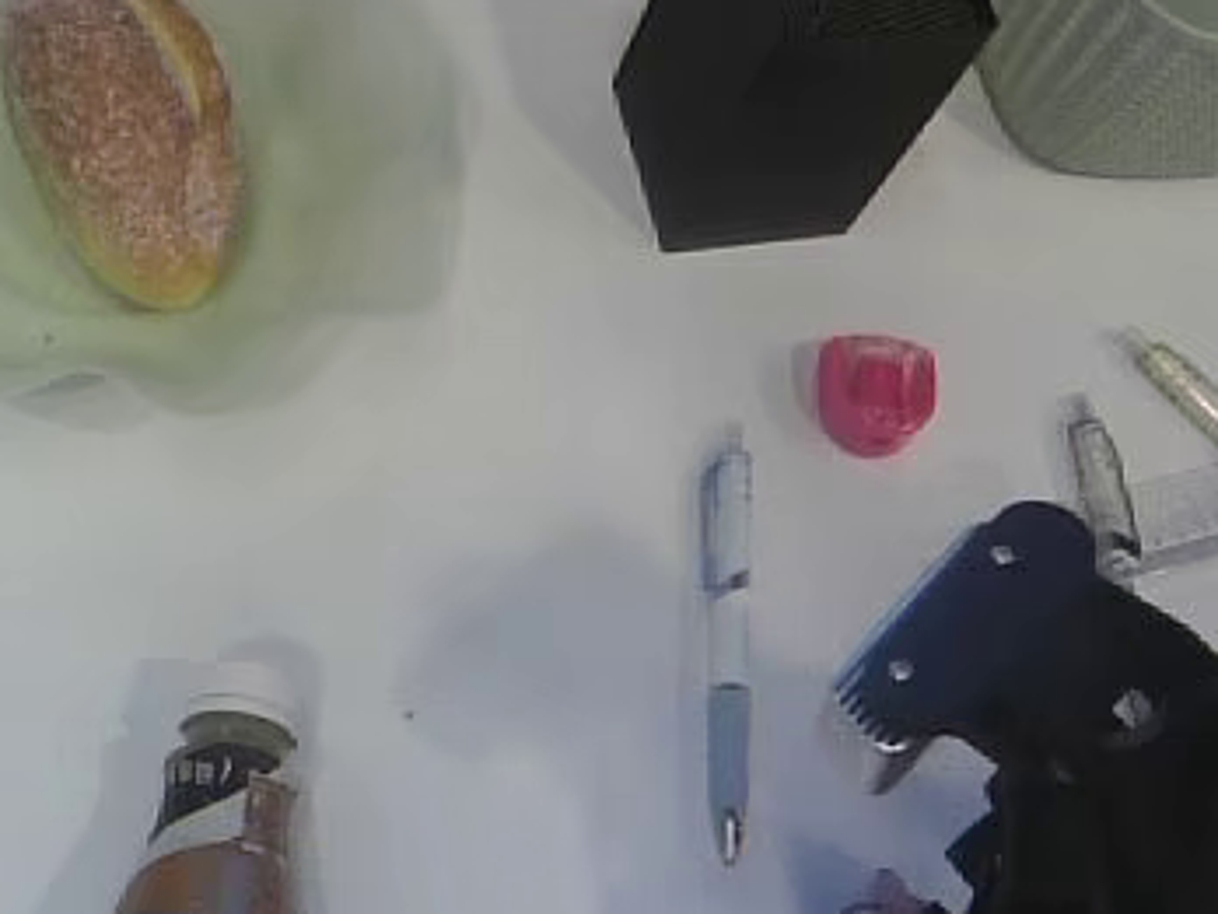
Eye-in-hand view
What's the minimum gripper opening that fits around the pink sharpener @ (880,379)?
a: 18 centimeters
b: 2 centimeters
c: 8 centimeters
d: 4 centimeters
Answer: d
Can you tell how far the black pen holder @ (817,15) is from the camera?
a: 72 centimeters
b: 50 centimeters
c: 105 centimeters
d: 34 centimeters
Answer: b
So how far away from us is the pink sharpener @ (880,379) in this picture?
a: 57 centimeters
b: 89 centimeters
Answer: a
